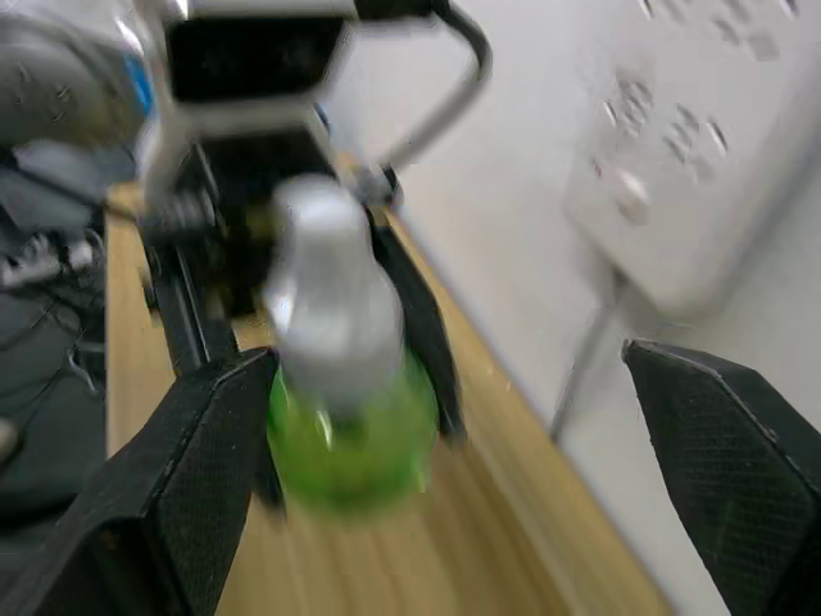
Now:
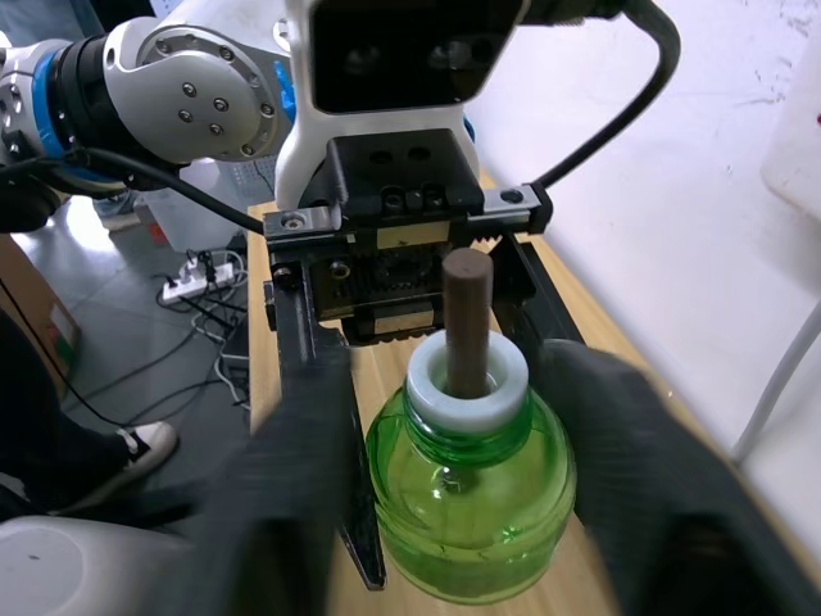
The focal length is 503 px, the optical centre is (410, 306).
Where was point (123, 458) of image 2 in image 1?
out of view
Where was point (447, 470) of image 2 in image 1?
moved
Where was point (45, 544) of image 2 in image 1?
out of view
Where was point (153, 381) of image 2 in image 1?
out of view
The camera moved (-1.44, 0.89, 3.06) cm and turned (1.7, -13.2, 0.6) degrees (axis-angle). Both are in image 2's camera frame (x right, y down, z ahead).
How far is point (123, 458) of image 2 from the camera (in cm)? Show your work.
Same point in image 1: out of view, so can't triangulate
Depth ≈ 96.2 cm
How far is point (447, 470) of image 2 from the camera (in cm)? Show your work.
Same point in image 1: it moved, so can't triangulate
Depth ≈ 8.9 cm
